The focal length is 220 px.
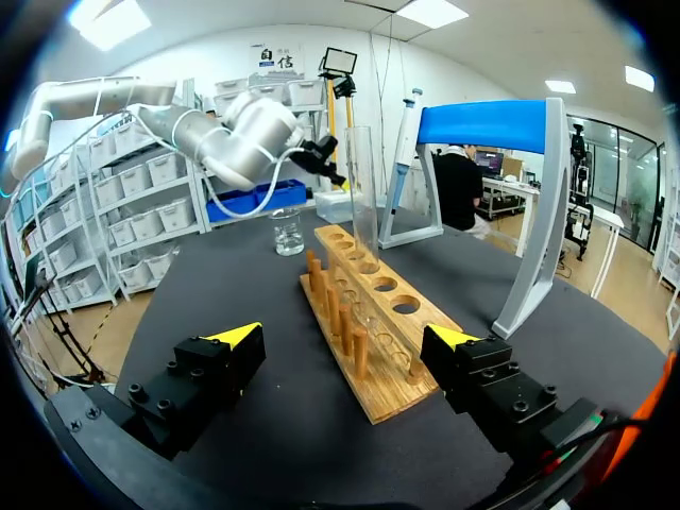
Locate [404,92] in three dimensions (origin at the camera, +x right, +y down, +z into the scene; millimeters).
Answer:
(779, -2017, 2341)

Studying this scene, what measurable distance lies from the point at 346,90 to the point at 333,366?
2155 millimetres

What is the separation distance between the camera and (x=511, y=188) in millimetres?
1298

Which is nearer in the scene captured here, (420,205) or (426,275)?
(426,275)

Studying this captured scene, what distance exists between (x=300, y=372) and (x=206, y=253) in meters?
0.432

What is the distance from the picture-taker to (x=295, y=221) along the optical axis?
42.7cm

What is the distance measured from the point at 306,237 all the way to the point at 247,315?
0.273 meters

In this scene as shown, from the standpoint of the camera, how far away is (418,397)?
0.480ft

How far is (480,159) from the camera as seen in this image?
1779mm

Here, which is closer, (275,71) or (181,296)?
(181,296)

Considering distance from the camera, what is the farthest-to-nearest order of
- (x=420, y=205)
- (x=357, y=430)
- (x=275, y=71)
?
(x=420, y=205)
(x=275, y=71)
(x=357, y=430)

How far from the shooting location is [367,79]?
6.913 ft

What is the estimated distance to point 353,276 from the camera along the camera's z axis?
0.659 ft

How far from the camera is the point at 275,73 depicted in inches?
68.57

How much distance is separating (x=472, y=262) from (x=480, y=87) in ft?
14.443

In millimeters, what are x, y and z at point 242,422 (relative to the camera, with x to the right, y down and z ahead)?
(-90, 155, 138)

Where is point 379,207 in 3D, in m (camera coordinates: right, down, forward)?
(0.102, -0.116, 0.637)

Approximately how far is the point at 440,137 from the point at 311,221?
0.423 metres

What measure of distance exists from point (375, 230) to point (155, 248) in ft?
7.904

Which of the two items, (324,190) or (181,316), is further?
(324,190)

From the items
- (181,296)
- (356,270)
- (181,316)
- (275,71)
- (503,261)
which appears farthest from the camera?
(275,71)

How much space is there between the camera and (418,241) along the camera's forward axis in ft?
1.493

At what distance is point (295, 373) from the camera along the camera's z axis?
0.194m
